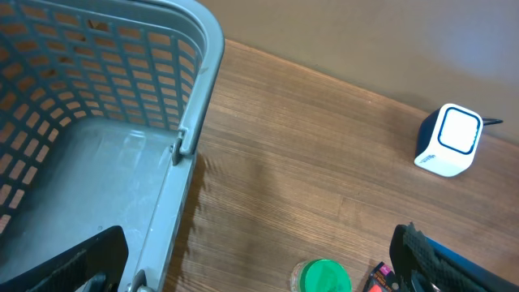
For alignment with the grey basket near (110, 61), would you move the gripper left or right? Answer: left
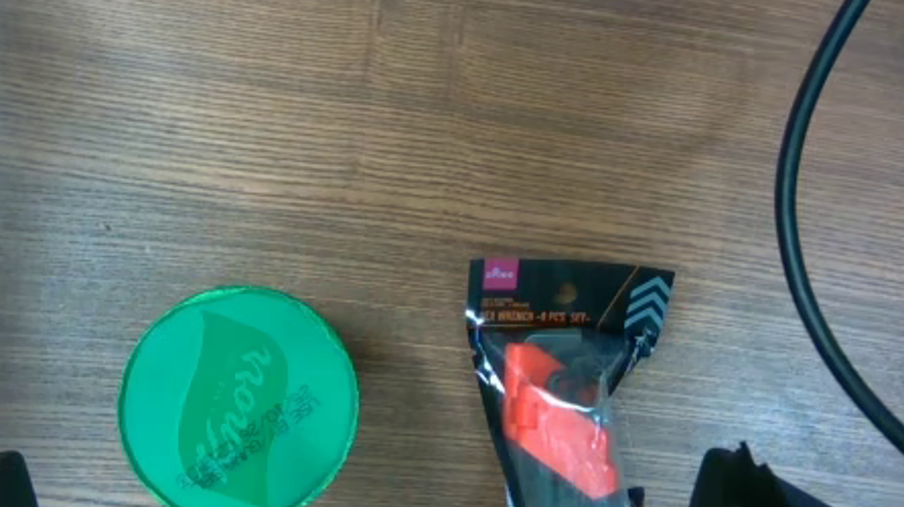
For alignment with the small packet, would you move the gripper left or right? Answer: right
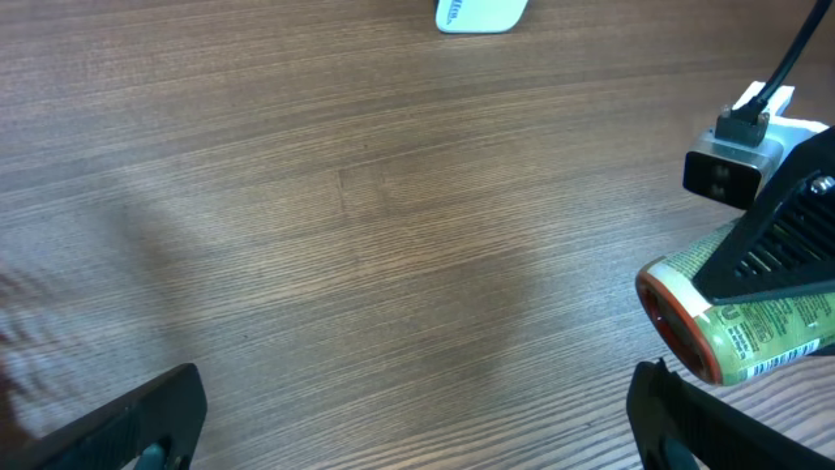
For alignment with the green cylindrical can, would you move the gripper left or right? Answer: right
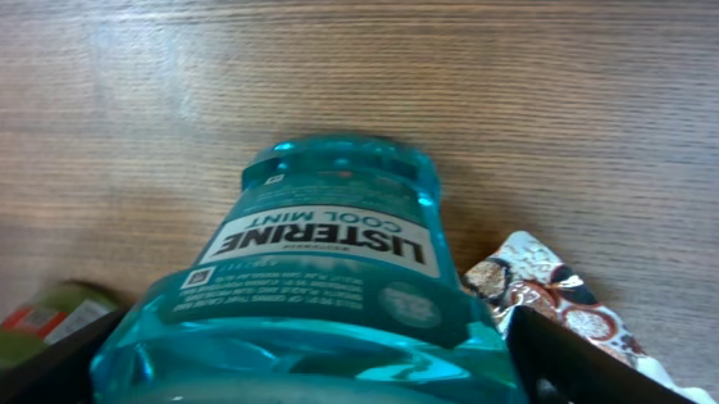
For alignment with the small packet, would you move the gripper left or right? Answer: right
